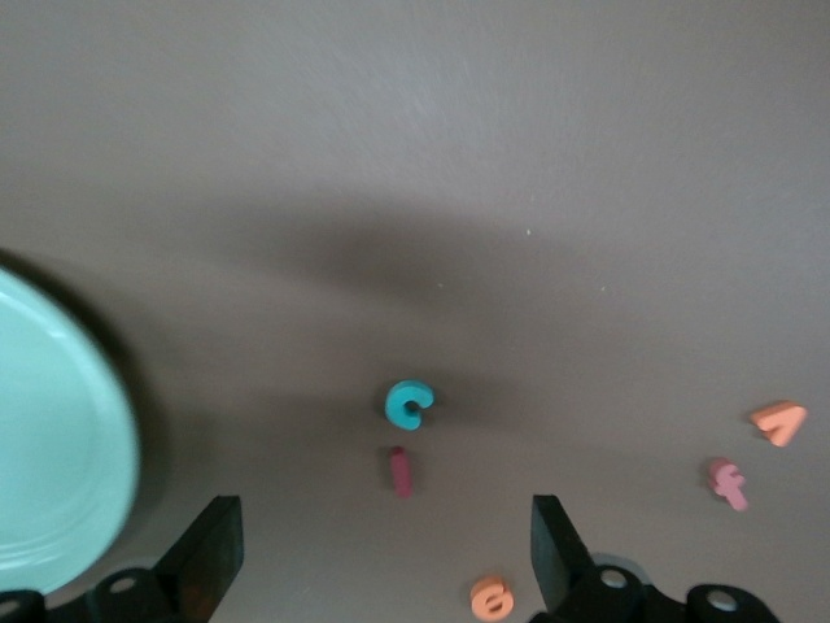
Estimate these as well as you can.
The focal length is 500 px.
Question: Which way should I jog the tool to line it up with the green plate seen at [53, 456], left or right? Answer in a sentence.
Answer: Relative to the end effector, the green plate seen at [53, 456] falls on the left.

